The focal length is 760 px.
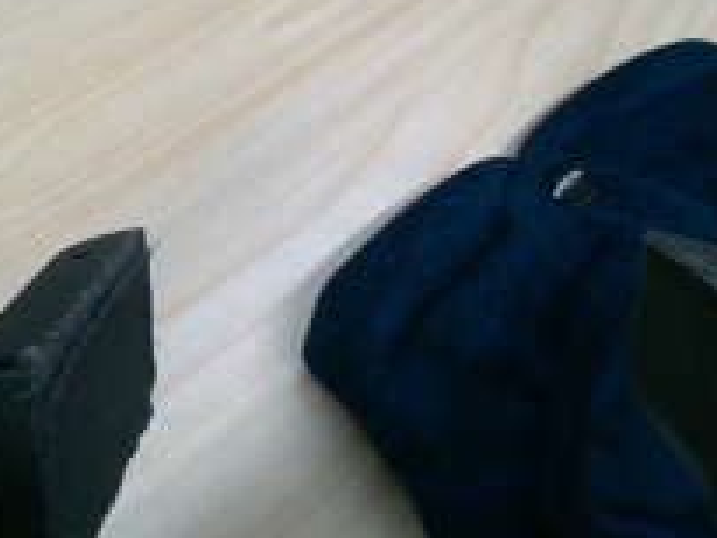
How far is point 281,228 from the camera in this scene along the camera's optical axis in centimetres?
19.0

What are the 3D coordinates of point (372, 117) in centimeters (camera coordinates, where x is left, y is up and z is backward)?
(-0.4, 4.3, -21.3)

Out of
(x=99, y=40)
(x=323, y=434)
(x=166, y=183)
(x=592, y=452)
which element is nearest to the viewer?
(x=592, y=452)

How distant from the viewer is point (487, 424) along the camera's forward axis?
0.16 meters

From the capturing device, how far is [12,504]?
7.0 centimetres

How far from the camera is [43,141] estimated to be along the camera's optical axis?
0.19m

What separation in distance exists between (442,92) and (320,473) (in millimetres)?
117

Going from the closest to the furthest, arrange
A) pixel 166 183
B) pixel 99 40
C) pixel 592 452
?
1. pixel 592 452
2. pixel 166 183
3. pixel 99 40

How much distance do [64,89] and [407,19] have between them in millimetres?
106

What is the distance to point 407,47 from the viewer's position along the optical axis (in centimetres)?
22.9

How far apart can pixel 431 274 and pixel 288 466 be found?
0.05 metres

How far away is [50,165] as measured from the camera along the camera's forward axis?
0.19m

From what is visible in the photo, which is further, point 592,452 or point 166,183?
point 166,183

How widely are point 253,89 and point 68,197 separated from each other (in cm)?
6.0

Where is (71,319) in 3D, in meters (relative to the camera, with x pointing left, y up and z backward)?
(0.030, -0.005, -0.077)

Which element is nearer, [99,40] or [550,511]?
[550,511]

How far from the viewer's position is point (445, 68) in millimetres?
227

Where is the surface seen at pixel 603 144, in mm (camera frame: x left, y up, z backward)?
(-66, 34, -206)

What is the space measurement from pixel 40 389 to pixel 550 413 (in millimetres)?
117

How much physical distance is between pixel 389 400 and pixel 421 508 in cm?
2.3

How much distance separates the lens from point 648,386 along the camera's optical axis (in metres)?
0.10

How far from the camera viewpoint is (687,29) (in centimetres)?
25.4
